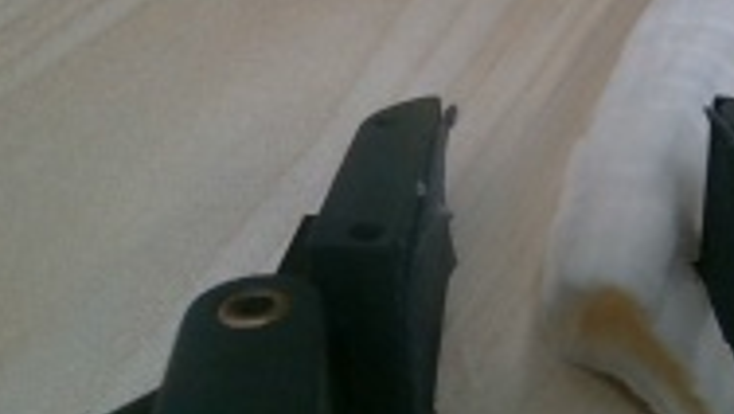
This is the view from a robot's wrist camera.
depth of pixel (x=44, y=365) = 116 mm.
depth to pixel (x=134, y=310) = 119 mm.
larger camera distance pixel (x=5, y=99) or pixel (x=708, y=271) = Pixel (x=5, y=99).
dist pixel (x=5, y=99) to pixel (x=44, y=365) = 39 mm.
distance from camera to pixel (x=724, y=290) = 88 mm.
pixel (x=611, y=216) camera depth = 98 mm.
